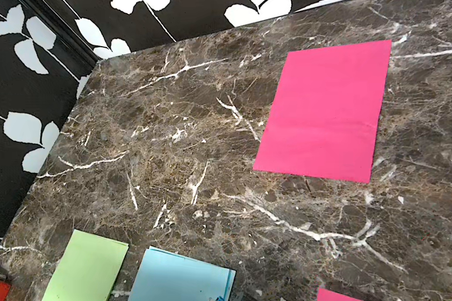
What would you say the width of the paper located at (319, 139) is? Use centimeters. about 14.6 cm
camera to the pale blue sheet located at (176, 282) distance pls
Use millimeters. about 406 mm
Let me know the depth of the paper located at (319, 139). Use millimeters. about 403 mm
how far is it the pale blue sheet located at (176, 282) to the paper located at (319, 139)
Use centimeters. about 26.3 cm
